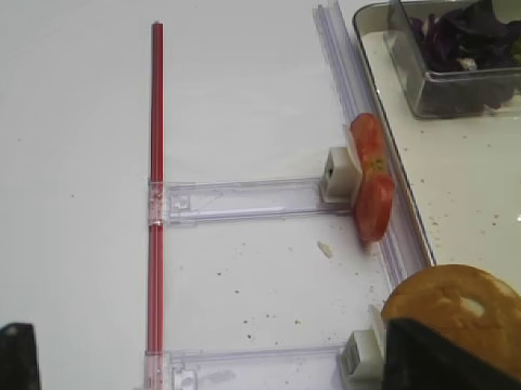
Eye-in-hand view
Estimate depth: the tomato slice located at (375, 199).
approximately 0.351 meters
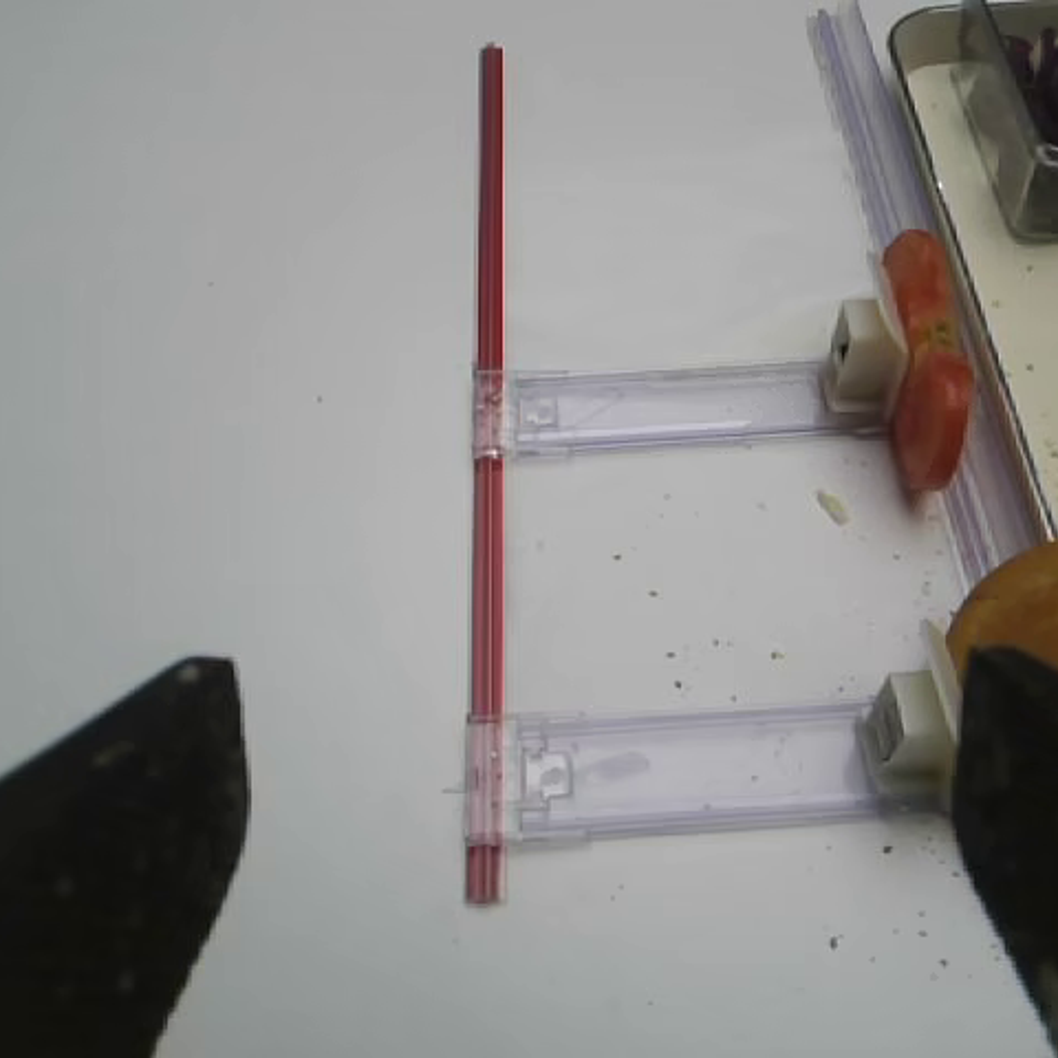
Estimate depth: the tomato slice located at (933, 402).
approximately 0.351 meters
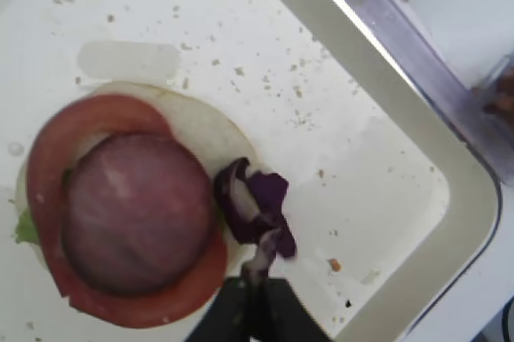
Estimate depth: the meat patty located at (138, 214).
approximately 0.172 meters
